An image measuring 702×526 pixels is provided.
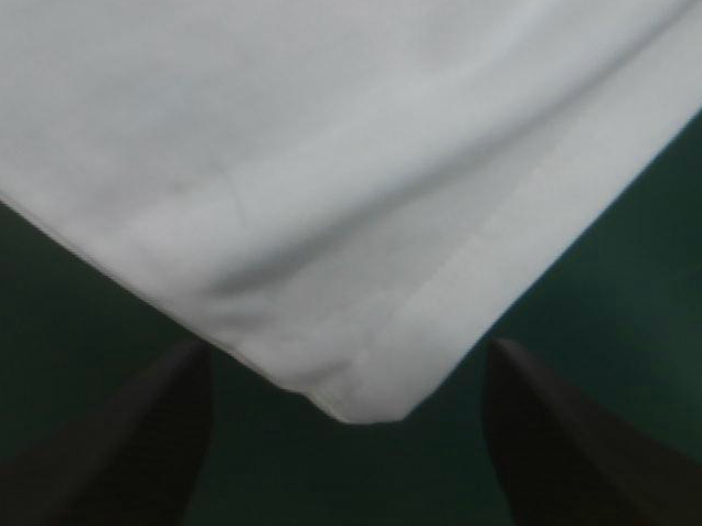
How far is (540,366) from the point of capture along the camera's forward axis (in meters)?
0.104

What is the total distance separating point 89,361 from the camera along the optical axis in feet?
0.530

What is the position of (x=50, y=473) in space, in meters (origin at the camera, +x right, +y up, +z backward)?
(-0.038, -0.027, -0.071)

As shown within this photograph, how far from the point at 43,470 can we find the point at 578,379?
0.539 ft

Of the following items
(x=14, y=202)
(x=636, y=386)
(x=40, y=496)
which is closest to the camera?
(x=40, y=496)

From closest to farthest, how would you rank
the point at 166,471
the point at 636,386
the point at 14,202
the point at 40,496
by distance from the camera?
the point at 40,496 → the point at 166,471 → the point at 14,202 → the point at 636,386

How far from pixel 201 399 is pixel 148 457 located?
0.025 m

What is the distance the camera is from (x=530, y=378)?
0.098 metres

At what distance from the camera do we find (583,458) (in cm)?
7.7

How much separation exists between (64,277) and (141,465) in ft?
0.265

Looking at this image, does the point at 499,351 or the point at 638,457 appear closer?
the point at 638,457

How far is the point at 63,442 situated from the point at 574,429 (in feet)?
0.241

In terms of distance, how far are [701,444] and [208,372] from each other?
0.187 m

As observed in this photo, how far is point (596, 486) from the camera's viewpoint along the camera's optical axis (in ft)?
0.240

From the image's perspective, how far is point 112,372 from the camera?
0.539 feet

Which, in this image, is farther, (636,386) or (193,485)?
(636,386)

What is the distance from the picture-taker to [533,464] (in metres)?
0.096

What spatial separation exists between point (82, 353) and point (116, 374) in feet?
0.038

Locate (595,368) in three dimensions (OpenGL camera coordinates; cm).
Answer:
(8.0, -3.5, -18.4)

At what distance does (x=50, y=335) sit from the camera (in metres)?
0.156

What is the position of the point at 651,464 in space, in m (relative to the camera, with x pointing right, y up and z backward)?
(0.039, -0.026, -0.074)

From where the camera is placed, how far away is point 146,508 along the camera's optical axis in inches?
3.44

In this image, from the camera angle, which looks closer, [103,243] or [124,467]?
[124,467]
